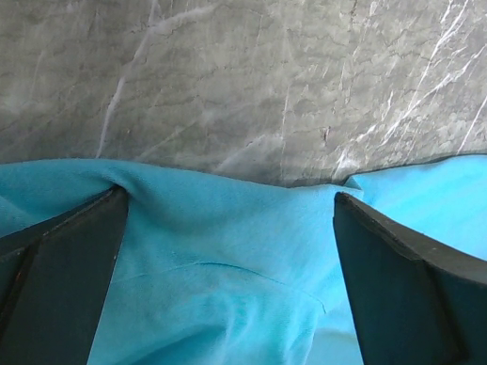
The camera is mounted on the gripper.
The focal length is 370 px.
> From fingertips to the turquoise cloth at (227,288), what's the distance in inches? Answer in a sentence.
I estimate 2.5 inches.
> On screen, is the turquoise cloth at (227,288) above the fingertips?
No.
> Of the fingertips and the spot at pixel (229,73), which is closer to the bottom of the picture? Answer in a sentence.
The fingertips are nearer the bottom of the picture than the spot at pixel (229,73).
